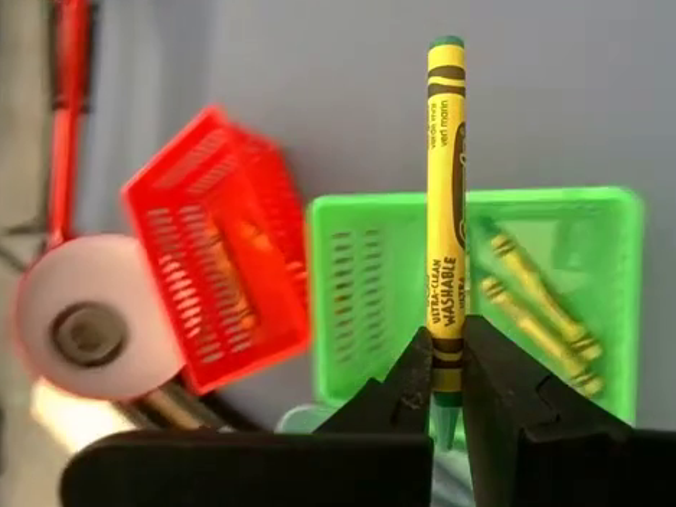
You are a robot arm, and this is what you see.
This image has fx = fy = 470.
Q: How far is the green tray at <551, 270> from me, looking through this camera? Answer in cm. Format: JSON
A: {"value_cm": 23.1}
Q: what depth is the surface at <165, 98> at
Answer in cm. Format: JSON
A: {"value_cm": 39.1}
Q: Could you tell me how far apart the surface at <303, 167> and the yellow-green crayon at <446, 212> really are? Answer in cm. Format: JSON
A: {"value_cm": 24.0}
